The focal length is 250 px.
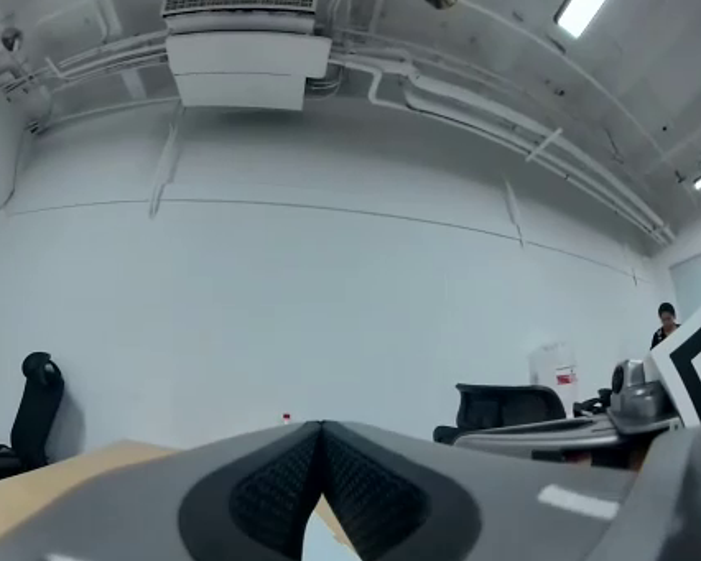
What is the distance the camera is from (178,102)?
5.121ft

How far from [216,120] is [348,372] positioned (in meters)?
2.143

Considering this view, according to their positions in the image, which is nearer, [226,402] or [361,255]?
[226,402]

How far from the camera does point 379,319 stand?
4.428ft

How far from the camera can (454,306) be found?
4.935 ft

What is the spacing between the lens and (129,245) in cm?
115.5

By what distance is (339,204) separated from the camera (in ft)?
5.198

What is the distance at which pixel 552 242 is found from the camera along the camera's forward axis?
2.049 m

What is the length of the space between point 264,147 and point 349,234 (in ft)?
3.118

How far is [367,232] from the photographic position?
5.078ft

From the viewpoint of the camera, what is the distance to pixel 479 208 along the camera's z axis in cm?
191.5

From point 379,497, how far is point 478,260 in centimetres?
187.8

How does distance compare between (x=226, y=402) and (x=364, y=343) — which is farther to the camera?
(x=364, y=343)

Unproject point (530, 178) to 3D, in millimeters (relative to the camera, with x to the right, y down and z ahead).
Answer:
(1972, -1129, 2362)

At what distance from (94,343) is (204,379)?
705mm

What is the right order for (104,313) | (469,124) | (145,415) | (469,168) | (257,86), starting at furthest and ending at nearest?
(469,168), (469,124), (257,86), (104,313), (145,415)

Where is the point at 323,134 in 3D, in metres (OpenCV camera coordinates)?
(-0.195, -1.174, 1.838)

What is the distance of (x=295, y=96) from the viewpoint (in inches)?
59.54

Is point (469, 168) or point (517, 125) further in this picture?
point (469, 168)

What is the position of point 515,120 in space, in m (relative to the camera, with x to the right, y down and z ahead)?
(1.259, -1.209, 1.559)

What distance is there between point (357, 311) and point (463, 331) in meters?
0.680

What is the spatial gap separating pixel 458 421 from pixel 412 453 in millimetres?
871

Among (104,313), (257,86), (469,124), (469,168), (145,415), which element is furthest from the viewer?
(469,168)
